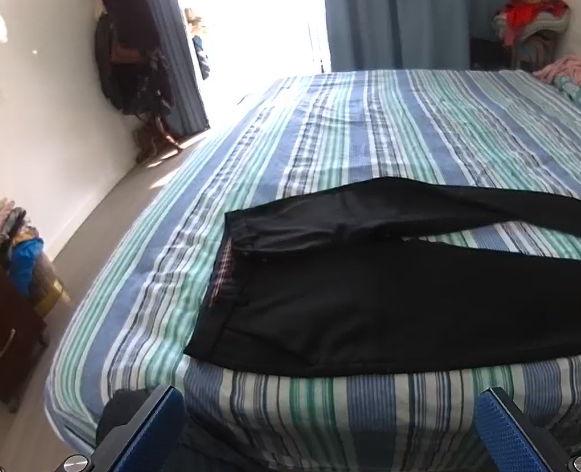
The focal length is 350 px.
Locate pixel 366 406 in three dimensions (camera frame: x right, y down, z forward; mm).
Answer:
(80, 182, 338)

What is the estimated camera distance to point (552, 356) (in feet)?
1.020

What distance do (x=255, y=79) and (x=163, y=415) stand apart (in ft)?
11.979

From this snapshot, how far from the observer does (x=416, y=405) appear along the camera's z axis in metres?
0.326

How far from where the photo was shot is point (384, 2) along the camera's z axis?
6.757 ft

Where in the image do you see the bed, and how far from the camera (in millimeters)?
[332,412], 345 millimeters

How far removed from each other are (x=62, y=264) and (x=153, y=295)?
1582 millimetres

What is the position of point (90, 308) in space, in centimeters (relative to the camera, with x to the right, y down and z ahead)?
(-37.5, 12.0, 56.8)

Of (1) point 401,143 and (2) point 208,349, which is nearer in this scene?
(2) point 208,349

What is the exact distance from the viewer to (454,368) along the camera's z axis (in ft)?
1.093

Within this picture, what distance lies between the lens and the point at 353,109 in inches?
46.35

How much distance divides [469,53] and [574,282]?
2.313 m

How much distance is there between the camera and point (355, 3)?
212.6cm

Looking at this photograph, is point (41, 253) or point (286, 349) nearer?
point (286, 349)

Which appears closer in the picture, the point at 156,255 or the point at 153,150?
the point at 156,255

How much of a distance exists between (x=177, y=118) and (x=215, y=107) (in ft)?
1.696

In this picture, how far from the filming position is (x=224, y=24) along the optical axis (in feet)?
10.028

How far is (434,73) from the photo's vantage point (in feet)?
5.148
